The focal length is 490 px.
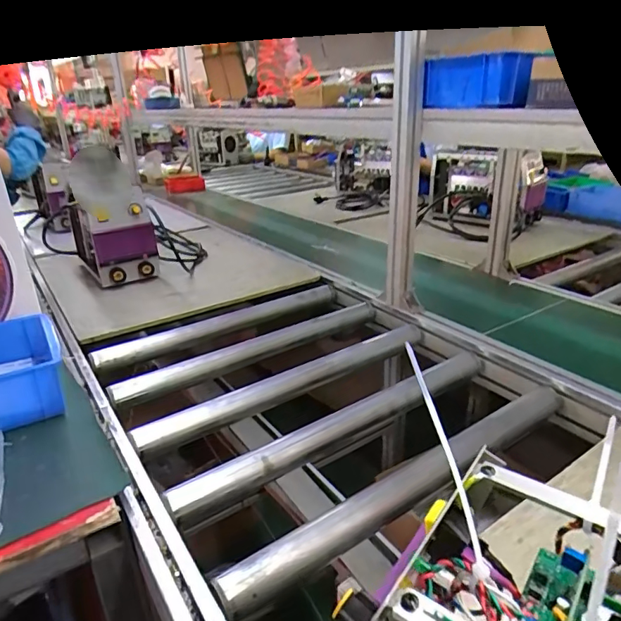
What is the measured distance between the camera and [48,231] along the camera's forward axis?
1.724 m

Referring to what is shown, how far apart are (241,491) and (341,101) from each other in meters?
1.022

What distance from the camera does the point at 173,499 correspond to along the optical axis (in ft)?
1.978

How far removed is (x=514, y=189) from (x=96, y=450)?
3.390 feet

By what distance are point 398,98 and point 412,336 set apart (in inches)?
18.31

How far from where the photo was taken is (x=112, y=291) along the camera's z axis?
122.5 cm

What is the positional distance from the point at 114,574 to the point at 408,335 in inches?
25.75

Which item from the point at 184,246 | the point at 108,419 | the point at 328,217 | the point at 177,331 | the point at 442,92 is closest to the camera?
the point at 108,419

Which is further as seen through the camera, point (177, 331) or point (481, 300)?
point (481, 300)

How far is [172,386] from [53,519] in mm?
364

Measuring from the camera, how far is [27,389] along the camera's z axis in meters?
0.646

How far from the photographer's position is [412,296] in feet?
3.470

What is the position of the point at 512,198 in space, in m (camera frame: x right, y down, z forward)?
(0.484, -0.269, 1.167)

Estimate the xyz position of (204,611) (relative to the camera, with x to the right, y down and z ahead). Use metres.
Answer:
(-0.098, 0.280, 0.452)

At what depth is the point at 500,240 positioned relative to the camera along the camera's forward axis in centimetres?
120.4

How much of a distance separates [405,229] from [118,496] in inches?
28.22

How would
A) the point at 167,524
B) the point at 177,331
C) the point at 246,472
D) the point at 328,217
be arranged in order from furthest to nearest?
the point at 328,217 > the point at 177,331 > the point at 246,472 > the point at 167,524

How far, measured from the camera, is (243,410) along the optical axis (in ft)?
2.617

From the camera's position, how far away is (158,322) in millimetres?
1064

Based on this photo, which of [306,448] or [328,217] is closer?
[306,448]

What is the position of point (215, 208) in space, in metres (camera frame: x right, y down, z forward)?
(-0.474, -0.509, 2.416)

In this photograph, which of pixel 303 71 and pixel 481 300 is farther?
pixel 303 71

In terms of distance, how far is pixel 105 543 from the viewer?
55.1 centimetres
